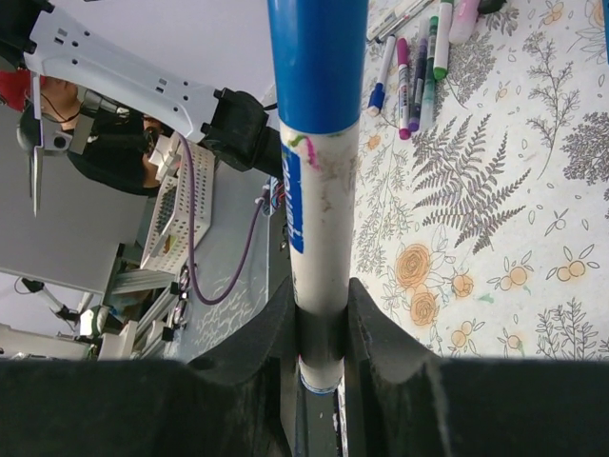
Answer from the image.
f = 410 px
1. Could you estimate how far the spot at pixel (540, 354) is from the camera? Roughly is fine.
Around 0.23 m.
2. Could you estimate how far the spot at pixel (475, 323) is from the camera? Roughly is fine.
Around 0.28 m.
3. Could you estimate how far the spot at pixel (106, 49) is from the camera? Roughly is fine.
Around 0.46 m.
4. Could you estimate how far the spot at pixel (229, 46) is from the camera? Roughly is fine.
Around 0.79 m.
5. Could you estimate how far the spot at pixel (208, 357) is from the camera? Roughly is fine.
Around 0.08 m.
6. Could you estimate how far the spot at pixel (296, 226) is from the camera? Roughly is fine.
Around 0.09 m.
